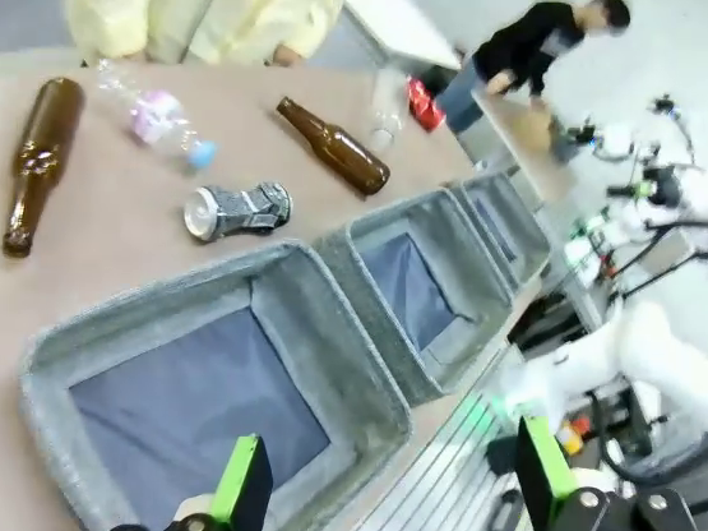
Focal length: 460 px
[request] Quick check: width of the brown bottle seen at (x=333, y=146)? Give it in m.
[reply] 0.053
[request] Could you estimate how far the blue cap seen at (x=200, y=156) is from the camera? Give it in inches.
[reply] 18.1
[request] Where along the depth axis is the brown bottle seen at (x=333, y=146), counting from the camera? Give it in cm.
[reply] 61.5
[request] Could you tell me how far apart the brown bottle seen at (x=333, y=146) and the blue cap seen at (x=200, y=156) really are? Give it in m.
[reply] 0.221
